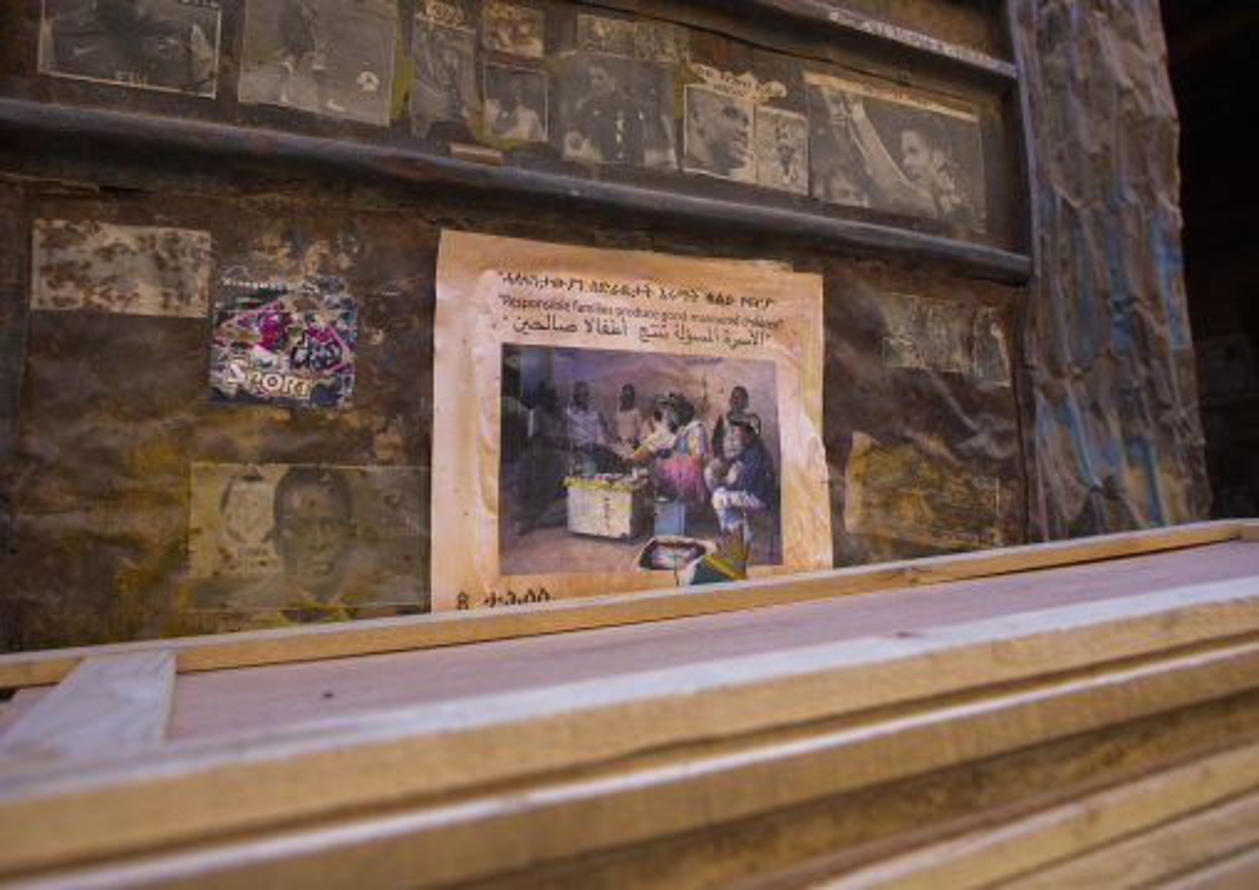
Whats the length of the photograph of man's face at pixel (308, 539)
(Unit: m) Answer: 0.240 meters
